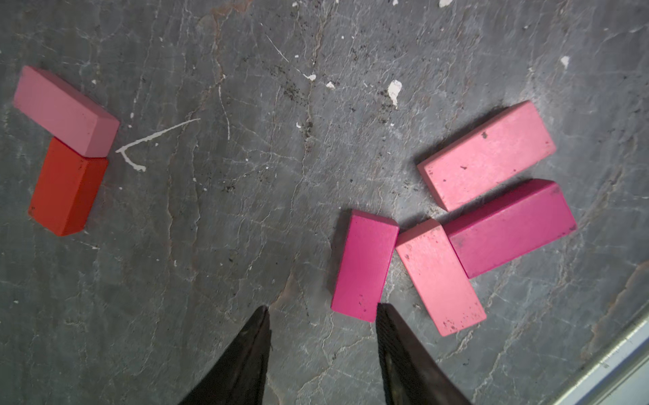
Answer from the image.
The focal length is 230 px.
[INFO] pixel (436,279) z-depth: 133 millimeters
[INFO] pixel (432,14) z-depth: 126 millimeters
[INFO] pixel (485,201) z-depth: 136 millimeters
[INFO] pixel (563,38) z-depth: 120 millimeters
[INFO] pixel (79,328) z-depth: 188 millimeters
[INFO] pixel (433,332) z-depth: 153 millimeters
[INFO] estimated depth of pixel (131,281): 176 millimeters
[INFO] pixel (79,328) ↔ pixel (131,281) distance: 69 millimeters
